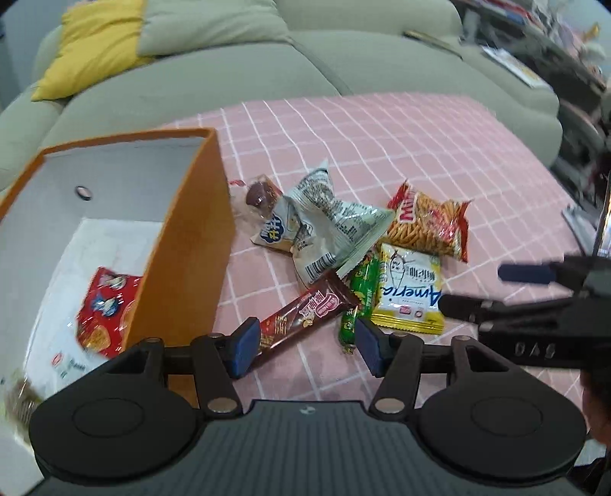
What depth does the camera see the open orange cardboard box at [183, 244] at (mm)? Just the number.
153

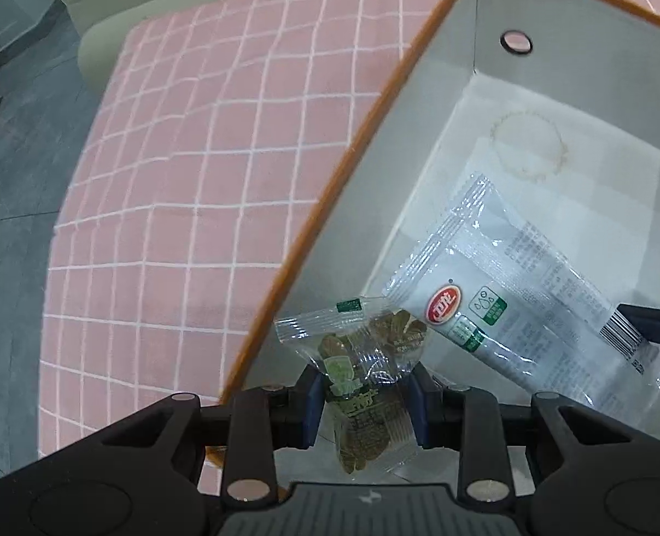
What depth does the camera see the open cardboard box at [373, 121] at (mm)? Just the number.
158

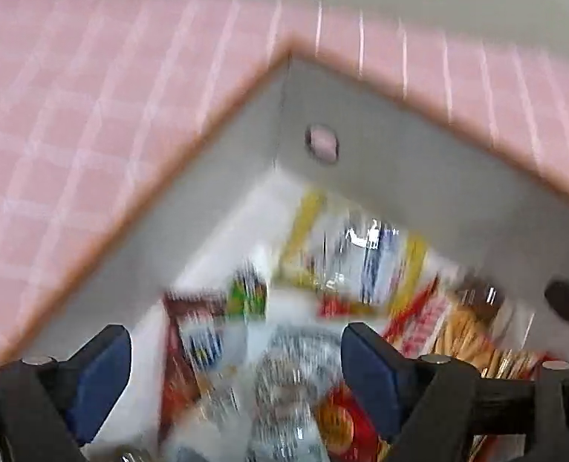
What depth does the camera see the box at [159, 190] at (mm)? Just the number.
234

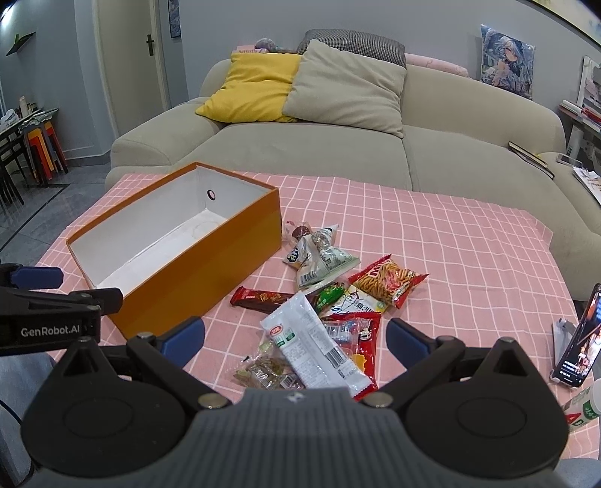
What depth does the camera see the spot at pixel [475, 214] at (mm)? Just the number.
566

